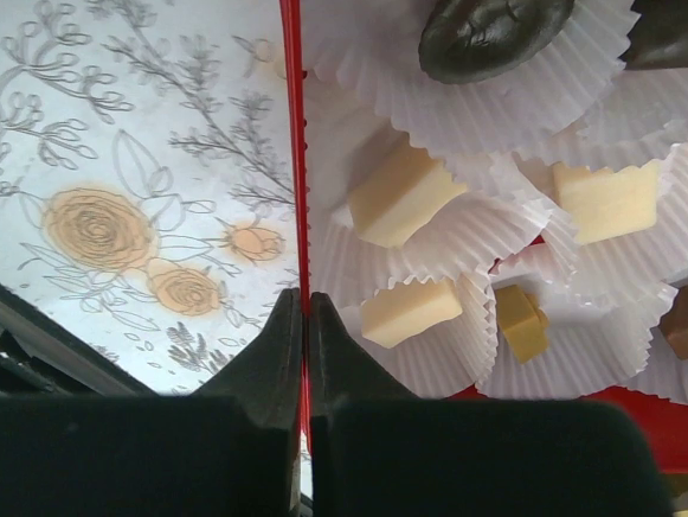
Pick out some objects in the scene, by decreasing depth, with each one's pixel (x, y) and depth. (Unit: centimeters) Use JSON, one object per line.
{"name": "white paper candy cup", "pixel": [596, 345], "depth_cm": 20.0}
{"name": "white paper candy cup", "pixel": [445, 359], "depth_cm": 19.5}
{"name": "white chocolate", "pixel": [399, 313], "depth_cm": 17.7}
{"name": "white paper candy cup", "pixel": [346, 142], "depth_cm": 15.1}
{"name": "white chocolate", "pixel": [604, 204], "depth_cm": 14.6}
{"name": "white chocolate", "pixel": [409, 187], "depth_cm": 14.5}

